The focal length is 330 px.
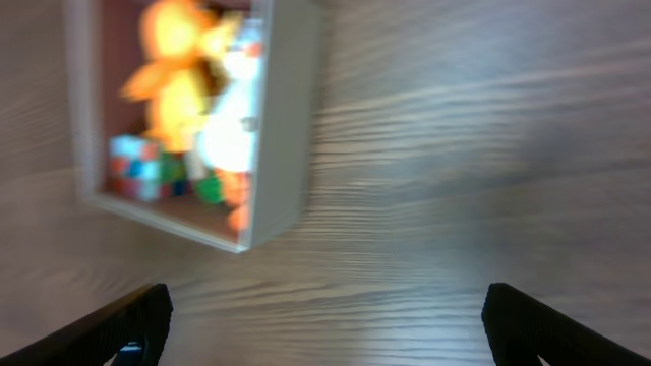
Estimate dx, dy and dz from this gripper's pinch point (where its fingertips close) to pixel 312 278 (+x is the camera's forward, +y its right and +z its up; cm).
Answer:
(23.2, -1.0, -6.1)

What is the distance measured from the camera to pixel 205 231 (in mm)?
258

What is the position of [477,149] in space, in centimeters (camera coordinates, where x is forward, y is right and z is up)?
(24.7, 11.7, 2.4)

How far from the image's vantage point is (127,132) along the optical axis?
0.323 meters

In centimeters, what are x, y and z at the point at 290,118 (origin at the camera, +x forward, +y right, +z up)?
(25.8, -2.5, 4.9)

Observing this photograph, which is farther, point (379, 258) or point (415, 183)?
point (379, 258)

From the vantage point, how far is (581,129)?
21.9 cm

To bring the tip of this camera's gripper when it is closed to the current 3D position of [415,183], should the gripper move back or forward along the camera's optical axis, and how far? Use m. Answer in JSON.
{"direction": "forward", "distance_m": 0.176}

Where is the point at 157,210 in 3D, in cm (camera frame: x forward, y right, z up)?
(28.8, -14.5, -2.6)

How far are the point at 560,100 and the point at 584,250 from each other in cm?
10.6

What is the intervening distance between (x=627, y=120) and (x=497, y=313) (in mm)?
205

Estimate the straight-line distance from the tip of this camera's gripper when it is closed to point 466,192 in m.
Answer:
0.197

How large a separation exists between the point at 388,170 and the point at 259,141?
0.113m

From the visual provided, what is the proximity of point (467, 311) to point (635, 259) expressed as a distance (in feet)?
0.383

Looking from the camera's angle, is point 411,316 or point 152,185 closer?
point 411,316

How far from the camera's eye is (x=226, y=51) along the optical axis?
263 mm

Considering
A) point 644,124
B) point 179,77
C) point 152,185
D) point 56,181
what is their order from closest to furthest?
point 644,124 → point 179,77 → point 152,185 → point 56,181

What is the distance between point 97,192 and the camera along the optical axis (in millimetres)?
312

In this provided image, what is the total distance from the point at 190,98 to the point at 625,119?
31.8 centimetres

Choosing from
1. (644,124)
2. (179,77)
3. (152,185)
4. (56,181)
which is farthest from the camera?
(56,181)

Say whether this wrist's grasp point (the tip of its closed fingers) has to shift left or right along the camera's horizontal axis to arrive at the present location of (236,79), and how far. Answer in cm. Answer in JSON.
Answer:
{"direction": "left", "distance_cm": 6.8}

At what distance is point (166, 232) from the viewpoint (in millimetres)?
406

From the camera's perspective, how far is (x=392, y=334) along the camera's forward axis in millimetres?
301

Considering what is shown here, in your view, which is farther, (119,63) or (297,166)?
(119,63)

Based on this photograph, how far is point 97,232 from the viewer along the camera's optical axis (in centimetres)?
46.7

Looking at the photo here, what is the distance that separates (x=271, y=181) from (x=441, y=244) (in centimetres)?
14.7

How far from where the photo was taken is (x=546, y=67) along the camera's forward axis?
0.221 m
